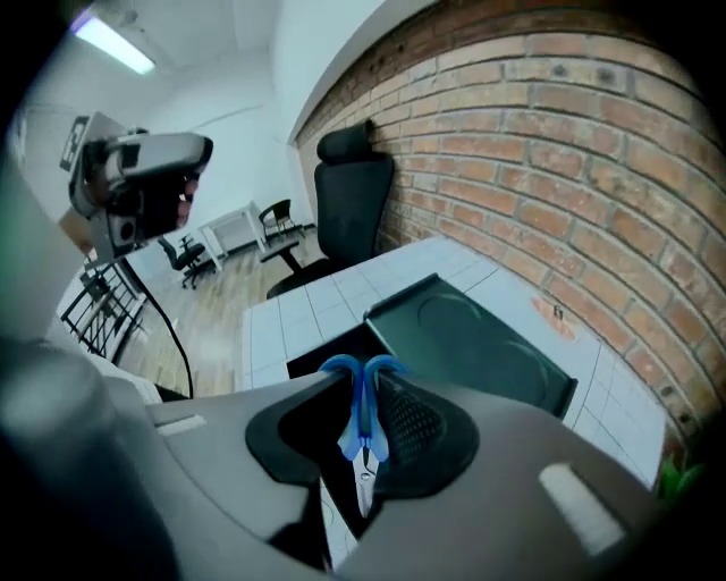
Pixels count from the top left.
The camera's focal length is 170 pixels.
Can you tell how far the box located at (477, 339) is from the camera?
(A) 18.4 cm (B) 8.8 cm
A
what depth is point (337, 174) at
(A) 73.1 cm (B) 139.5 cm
A
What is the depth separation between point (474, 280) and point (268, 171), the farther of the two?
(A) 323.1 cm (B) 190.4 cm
B
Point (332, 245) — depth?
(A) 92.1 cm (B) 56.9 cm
A
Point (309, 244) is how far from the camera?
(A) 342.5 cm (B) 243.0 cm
B
